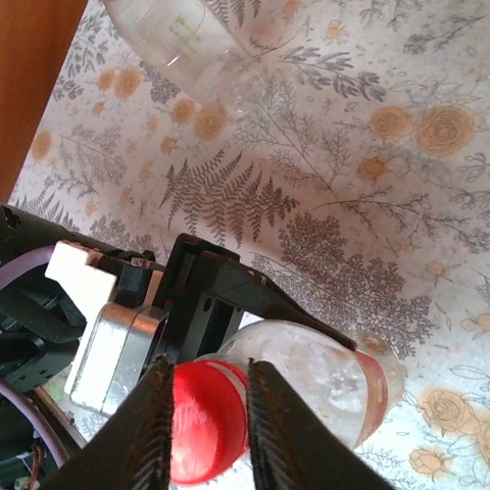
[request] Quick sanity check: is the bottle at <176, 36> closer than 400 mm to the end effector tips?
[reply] Yes.
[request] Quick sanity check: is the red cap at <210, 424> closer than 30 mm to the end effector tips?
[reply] Yes.
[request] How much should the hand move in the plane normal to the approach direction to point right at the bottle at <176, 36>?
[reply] 22 mm left, then 80 mm up.
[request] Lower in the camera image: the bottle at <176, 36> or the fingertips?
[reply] The fingertips.
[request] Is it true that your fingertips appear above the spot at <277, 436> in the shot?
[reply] Yes.
